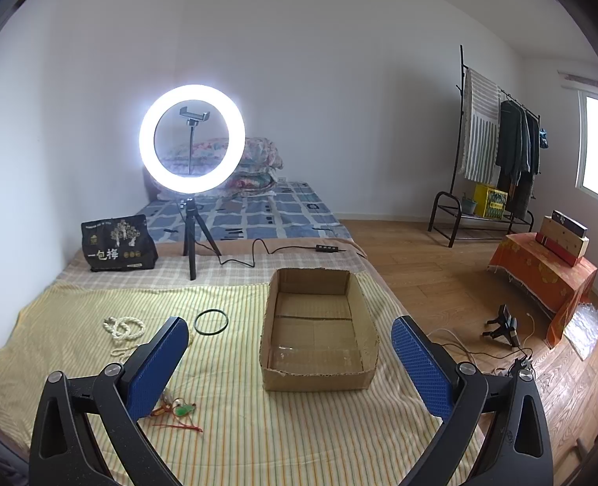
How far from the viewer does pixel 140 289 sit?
48.6 centimetres

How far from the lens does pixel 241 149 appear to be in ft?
1.65

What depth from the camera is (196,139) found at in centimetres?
148.2

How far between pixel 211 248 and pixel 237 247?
0.08m

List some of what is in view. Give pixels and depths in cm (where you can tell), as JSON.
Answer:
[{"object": "pendant", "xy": [185, 410], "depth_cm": 25.8}, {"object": "bangle", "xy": [211, 321]}, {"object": "cardboard box", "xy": [271, 340]}]

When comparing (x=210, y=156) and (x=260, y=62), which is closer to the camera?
(x=210, y=156)

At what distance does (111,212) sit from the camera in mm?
826

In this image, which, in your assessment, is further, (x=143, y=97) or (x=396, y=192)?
(x=396, y=192)

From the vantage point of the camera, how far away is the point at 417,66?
1.47 m

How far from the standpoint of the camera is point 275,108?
155.8 centimetres

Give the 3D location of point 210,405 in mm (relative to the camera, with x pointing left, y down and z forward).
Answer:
(127, 236, 275)

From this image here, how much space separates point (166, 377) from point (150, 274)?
1.945ft

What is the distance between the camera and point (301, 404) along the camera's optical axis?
294mm

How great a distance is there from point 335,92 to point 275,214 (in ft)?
3.83

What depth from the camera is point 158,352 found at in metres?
0.07

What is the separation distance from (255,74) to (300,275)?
1.60 m

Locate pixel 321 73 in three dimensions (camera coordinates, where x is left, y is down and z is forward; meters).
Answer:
(-0.181, -1.257, 1.470)
